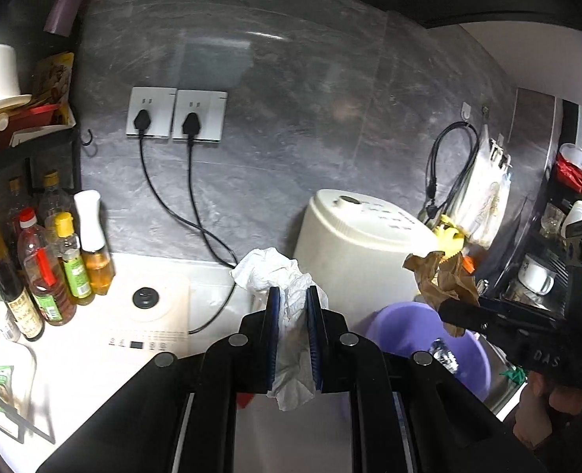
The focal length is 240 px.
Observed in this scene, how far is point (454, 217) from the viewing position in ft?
1.750

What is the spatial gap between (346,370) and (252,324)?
0.041 metres

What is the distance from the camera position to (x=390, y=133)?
1.458 feet

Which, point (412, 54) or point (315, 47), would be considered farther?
point (412, 54)

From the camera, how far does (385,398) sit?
50mm

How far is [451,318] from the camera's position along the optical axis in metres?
0.136

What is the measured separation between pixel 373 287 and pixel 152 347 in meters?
0.340

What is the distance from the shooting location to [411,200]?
541mm

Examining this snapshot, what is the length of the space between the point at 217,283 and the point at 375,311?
0.334 meters

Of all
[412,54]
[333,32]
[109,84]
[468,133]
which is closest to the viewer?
[109,84]

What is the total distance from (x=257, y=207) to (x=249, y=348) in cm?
40.1

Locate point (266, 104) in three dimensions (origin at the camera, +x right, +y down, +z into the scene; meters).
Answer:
(-0.042, -0.226, 0.369)

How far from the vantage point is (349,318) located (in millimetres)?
326

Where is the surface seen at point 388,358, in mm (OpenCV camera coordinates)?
(34, 42, 72)

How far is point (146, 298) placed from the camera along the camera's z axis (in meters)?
0.378

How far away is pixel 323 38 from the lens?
0.323 meters

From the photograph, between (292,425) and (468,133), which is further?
(468,133)

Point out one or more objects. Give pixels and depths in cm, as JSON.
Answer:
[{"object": "purple bucket", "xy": [472, 359], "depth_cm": 24.5}, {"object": "crumpled white tissue", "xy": [275, 270], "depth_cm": 12.7}, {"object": "flat cream appliance", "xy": [149, 316], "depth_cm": 35.1}]
